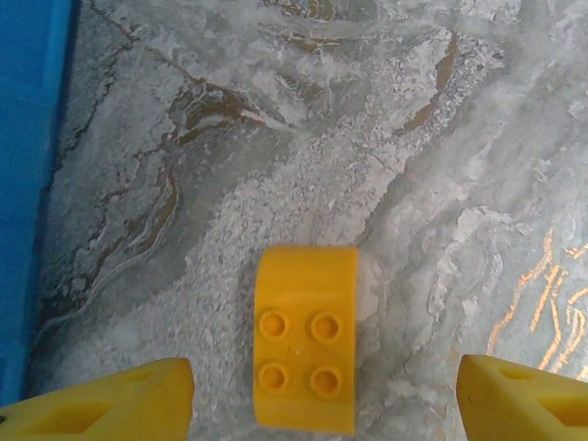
As the frame is displayed, does the yellow brick at pixel (306, 337) sit down or up from the blue bin at pixel (29, 147)? Answer: down
Looking at the picture, are the fingertips to the right or to the left of the blue bin at pixel (29, 147)? Answer: right
For a robot that picked up the yellow brick at pixel (306, 337), which way would it carry it to reach the blue bin at pixel (29, 147), left or right in the frame? Answer: left
